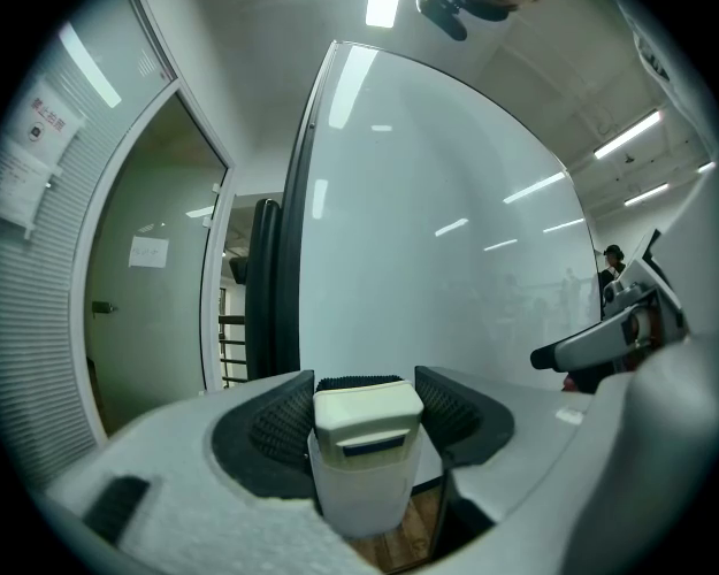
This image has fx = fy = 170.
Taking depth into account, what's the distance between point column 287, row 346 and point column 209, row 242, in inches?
65.6 inches.
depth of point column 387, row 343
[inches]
5.7 inches.
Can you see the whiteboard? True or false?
True.
